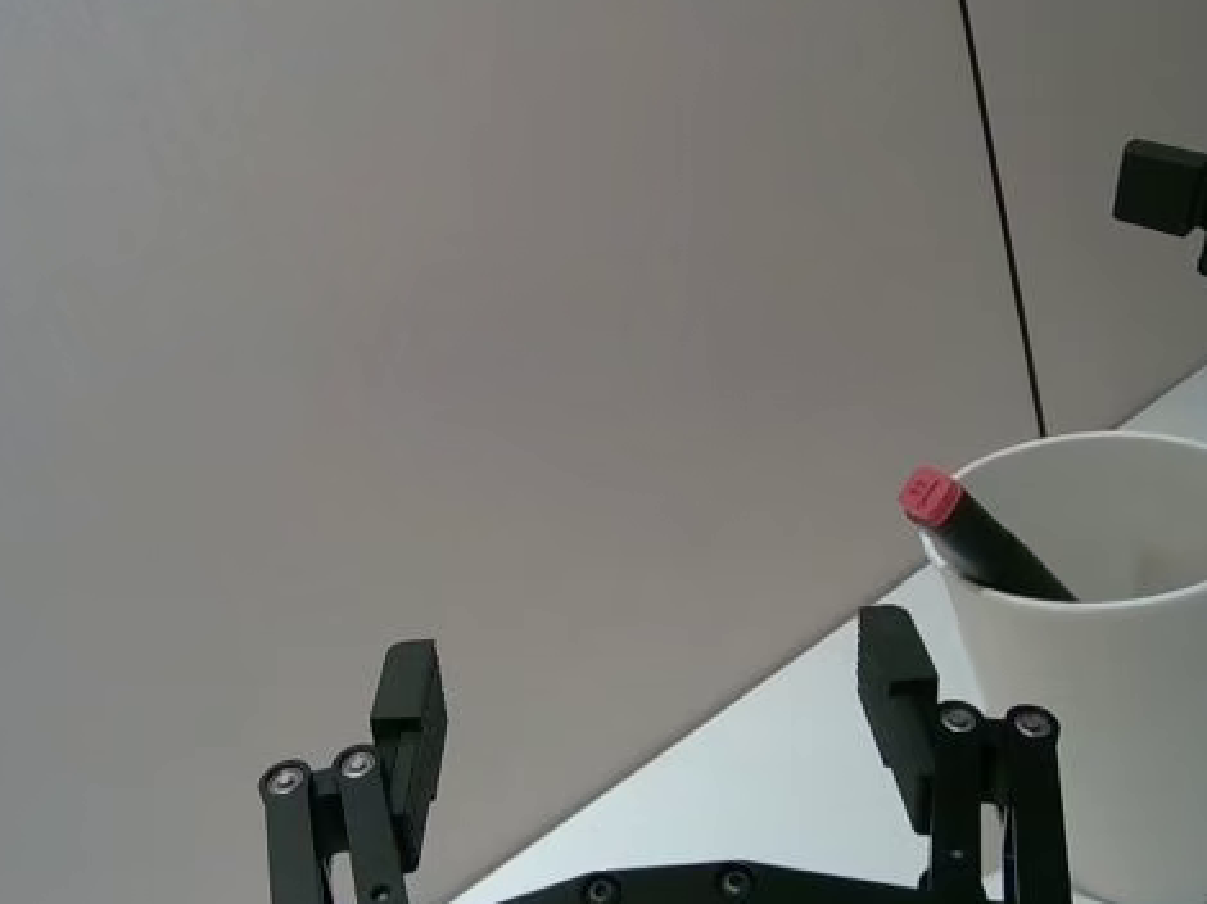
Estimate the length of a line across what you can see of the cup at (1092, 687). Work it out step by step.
Real span ≈ 13.1 cm
Edge pixels: (1080, 888), (1109, 431)
Span in the image = sqrt((1109 - 1080)^2 + (888 - 431)^2) = 458 px
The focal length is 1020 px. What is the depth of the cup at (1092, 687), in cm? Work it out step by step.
Depth = focal length * real span / span in the image = 1020 * 13.1 / 458 = 29.2 cm
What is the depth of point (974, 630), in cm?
25.7
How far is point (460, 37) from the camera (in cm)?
32.0
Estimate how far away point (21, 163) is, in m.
0.263
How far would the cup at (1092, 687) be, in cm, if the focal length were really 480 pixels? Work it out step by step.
Depth = focal length * real span / span in the image = 480 * 13.1 / 458 = 13.7 cm
